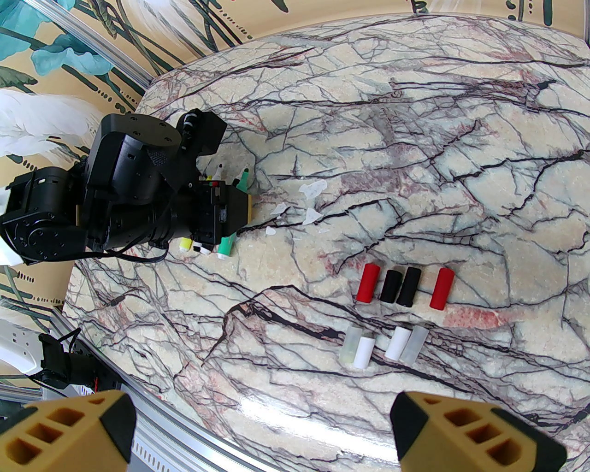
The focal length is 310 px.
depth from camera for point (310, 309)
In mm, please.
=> Roughly 326 millimetres.
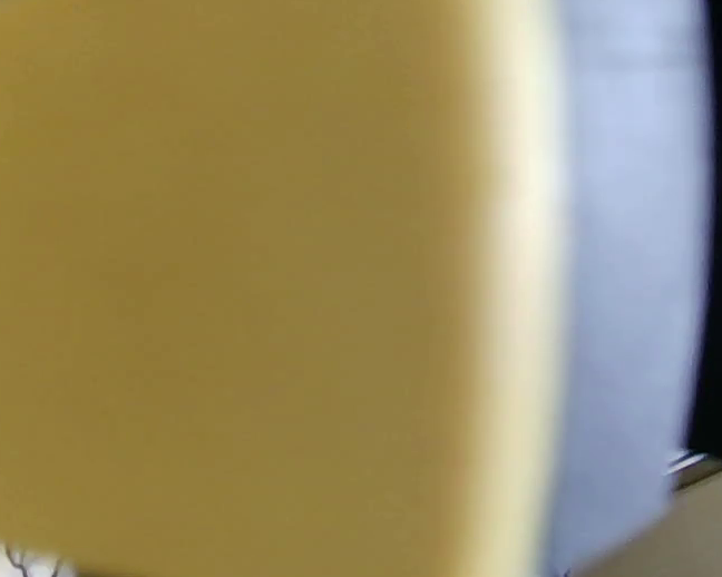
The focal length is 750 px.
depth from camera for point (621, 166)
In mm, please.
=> Roughly 33 millimetres.
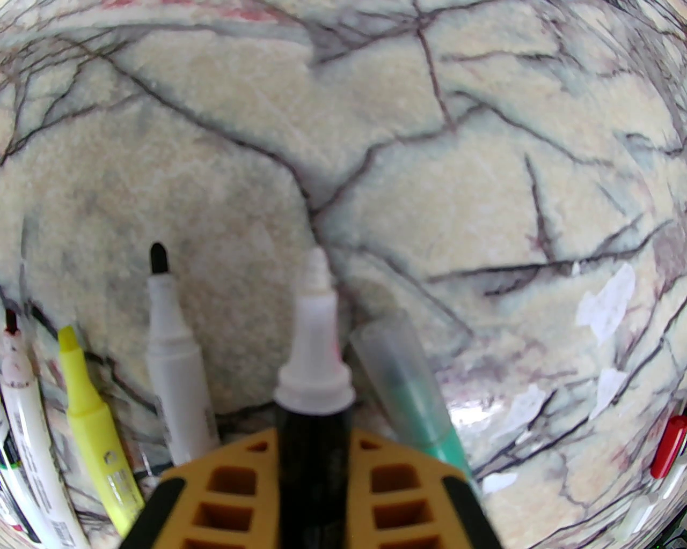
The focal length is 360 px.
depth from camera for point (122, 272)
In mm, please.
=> Roughly 89 millimetres.
